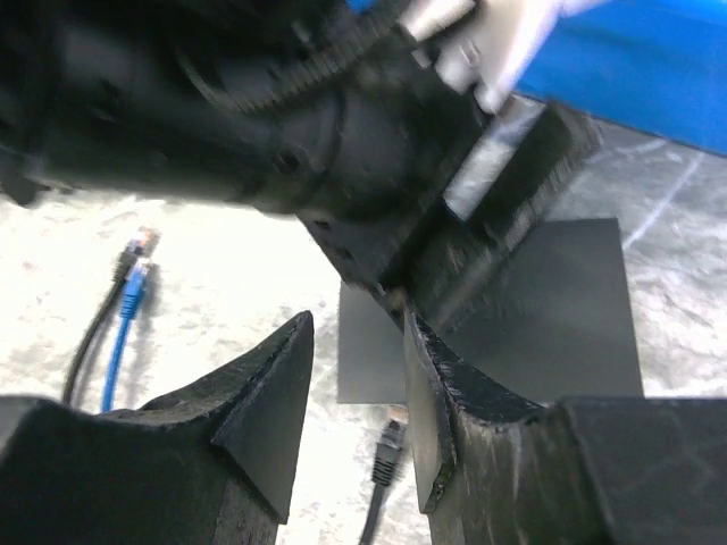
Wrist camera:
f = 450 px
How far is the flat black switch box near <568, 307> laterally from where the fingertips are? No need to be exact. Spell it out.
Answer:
One hundred ten millimetres to the right
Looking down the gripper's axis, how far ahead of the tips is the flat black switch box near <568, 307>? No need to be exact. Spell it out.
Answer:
Fifty-seven millimetres
